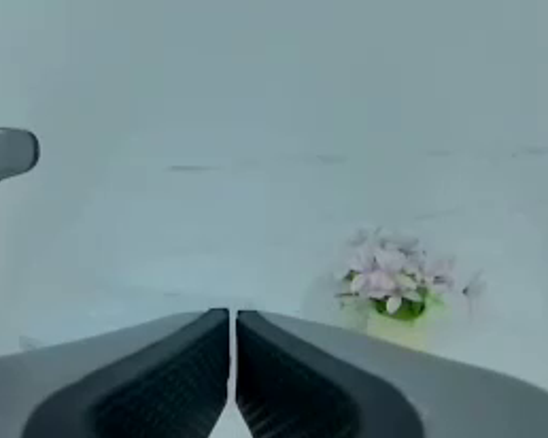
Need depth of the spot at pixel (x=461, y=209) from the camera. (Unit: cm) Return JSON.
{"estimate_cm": 52.9}

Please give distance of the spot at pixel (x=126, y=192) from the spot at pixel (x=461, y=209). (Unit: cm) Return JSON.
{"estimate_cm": 62.7}

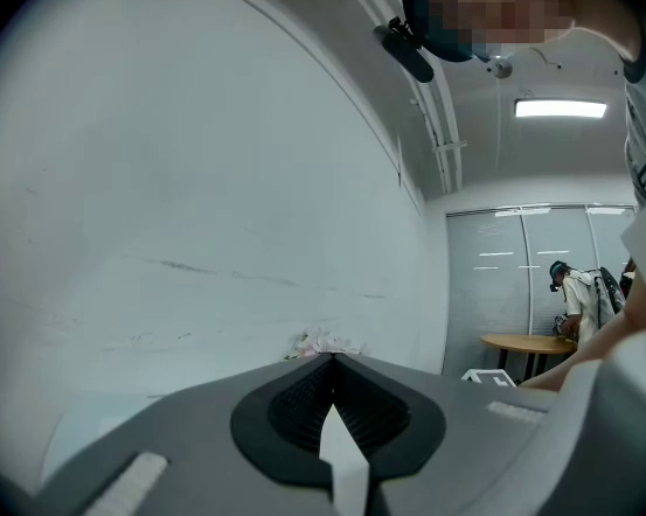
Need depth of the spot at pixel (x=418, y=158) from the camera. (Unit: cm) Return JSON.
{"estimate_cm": 237.7}

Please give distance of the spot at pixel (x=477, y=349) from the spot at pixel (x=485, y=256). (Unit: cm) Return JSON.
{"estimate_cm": 116.6}

